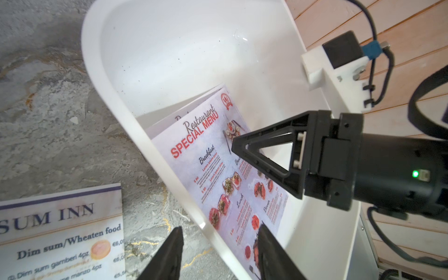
(1) is the gripper right of the menu at (x=240, y=199)
Return a boolean.
Solution: False
(2) How far must you still advance to be level with the menu at (x=240, y=199)?
Solution: Roughly 3.4 inches
